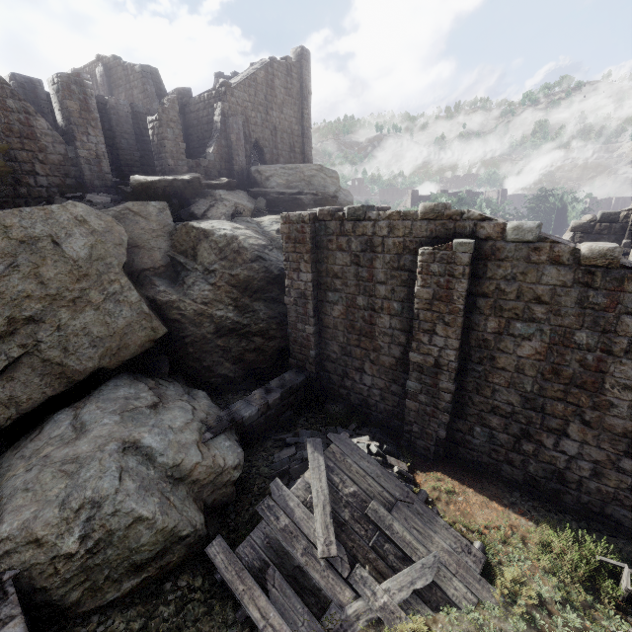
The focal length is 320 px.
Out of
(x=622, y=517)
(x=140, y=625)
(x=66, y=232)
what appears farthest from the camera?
(x=66, y=232)

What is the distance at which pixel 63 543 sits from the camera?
592 cm

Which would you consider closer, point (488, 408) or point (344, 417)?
point (488, 408)

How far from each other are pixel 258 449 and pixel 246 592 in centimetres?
438

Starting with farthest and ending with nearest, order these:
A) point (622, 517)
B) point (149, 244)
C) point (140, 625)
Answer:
point (149, 244) > point (622, 517) > point (140, 625)

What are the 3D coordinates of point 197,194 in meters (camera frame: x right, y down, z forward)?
(-6.66, -6.89, 17.84)

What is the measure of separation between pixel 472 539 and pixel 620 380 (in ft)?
16.2

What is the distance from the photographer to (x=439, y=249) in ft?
26.6

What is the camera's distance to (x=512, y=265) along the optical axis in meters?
7.59

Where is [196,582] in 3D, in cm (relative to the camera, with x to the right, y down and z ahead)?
(-244, 542, 643)

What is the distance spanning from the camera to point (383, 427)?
11391mm

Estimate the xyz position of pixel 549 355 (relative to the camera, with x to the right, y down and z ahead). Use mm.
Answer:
(5653, 944, 7648)

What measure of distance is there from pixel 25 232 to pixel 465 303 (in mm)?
13814

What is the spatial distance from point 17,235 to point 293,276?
902 centimetres

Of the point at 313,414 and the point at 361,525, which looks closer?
the point at 361,525

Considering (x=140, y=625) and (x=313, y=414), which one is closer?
(x=140, y=625)

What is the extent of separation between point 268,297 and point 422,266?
275 inches

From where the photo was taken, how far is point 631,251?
12633 mm

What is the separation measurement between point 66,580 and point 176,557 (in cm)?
185

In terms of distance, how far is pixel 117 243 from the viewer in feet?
39.4

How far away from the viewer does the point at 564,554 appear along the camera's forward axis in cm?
702

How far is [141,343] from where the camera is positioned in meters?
11.7

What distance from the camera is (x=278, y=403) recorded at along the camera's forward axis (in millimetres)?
11117
